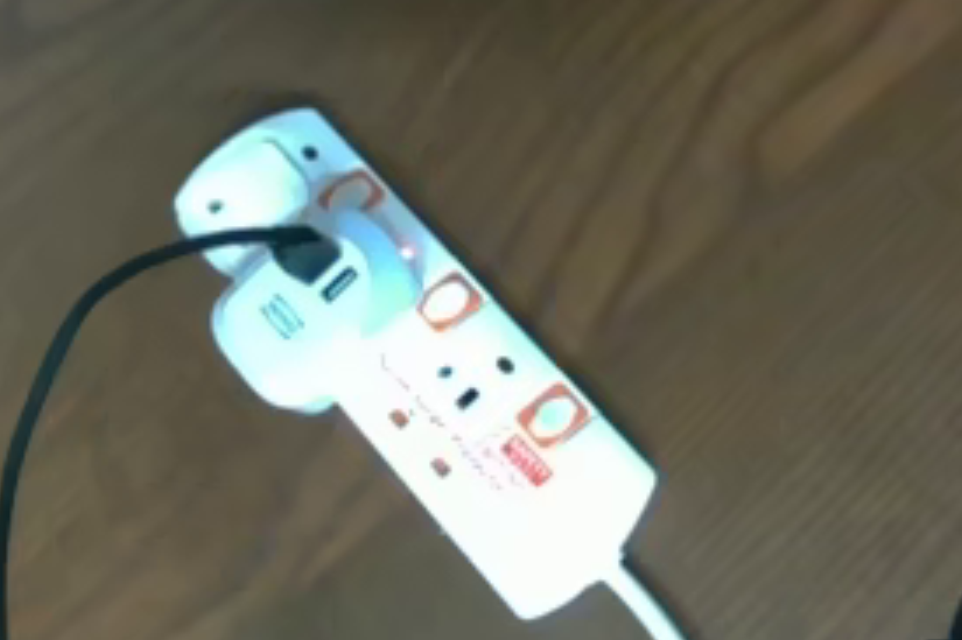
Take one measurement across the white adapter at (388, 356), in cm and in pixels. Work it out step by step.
Actual span: about 20.8 cm
Opposite edges: (203, 163), (602, 580)
Span in pixels = sqrt((602 - 203)^2 + (580 - 163)^2) = 577 px
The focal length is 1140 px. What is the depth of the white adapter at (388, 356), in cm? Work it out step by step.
Depth = focal length * actual span / span in pixels = 1140 * 20.8 / 577 = 41.1 cm
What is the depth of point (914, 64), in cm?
40.0
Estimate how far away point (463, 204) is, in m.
0.43
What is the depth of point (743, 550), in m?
0.38
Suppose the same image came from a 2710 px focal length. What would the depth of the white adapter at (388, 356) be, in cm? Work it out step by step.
Depth = focal length * actual span / span in pixels = 2710 * 20.8 / 577 = 97.7 cm
